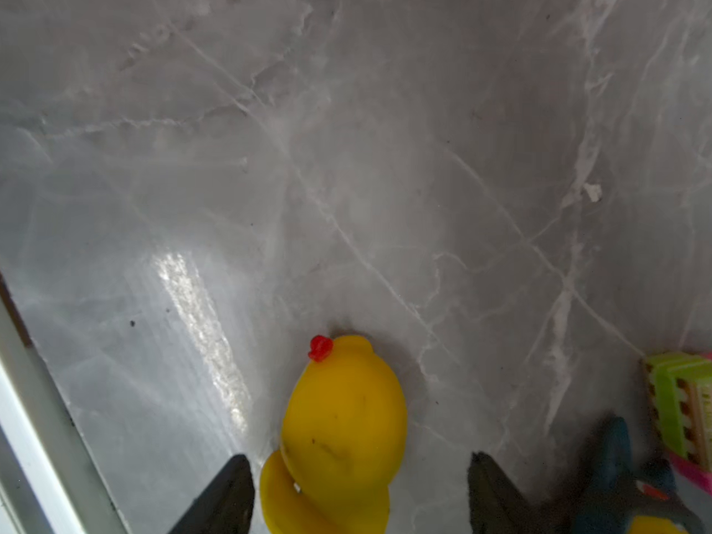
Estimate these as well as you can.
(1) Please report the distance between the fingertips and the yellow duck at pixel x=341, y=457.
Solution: 0.5 cm
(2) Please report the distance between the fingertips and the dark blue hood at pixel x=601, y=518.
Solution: 8.4 cm
